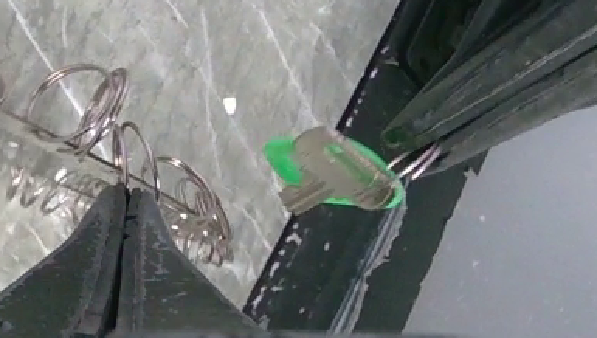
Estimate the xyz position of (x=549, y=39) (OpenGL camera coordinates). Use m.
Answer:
(0.045, 0.024, -0.133)

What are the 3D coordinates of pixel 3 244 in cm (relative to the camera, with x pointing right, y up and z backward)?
(-13.6, -3.6, -29.3)

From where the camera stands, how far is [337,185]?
0.158 m

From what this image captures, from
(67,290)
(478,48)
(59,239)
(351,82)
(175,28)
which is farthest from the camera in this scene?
(351,82)

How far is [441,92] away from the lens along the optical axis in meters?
0.142

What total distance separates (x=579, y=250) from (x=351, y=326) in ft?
0.849

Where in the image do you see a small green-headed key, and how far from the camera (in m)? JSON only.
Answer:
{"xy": [335, 171], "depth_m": 0.157}

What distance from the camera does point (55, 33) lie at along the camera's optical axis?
0.304 meters

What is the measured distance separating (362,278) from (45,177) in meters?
0.216

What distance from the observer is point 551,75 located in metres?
0.135

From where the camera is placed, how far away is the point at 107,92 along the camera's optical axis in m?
0.324

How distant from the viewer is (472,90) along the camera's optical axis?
0.138 m

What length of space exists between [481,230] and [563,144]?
12.0 centimetres

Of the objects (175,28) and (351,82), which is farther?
(351,82)

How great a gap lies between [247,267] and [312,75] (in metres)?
0.121

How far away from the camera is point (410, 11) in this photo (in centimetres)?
46.4

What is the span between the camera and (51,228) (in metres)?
0.308

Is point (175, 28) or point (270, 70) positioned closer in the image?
point (175, 28)
